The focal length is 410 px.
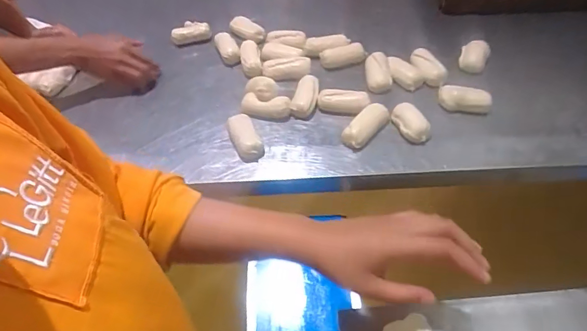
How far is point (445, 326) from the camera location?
0.411m

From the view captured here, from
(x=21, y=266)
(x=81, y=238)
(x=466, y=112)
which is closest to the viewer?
(x=21, y=266)

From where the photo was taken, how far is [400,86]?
2.347ft

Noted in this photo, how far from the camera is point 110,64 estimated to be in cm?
80.6

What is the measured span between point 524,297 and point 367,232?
19.8cm

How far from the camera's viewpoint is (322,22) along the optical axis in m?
1.354

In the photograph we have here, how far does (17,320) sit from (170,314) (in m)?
0.094

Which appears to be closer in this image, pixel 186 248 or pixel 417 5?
pixel 186 248

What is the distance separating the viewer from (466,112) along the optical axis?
2.310 ft

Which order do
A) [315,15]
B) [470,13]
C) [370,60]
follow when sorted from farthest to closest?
[315,15] → [470,13] → [370,60]

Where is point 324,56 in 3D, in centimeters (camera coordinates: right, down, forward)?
(6.5, -22.5, 84.2)

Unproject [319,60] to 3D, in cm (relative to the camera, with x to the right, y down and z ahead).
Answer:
(5.3, -21.6, 83.7)

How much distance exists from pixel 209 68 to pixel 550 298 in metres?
0.751

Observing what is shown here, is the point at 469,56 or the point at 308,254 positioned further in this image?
the point at 469,56

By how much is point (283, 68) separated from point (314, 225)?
1.698 ft

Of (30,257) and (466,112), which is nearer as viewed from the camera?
(30,257)

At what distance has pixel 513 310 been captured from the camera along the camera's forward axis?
0.413 m

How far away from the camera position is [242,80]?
0.866m

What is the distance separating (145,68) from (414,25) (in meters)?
0.664

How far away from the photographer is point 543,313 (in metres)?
0.405

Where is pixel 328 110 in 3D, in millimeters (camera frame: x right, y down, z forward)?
(64, -102, 753)

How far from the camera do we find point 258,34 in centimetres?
90.5

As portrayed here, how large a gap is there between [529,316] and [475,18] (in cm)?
68.9
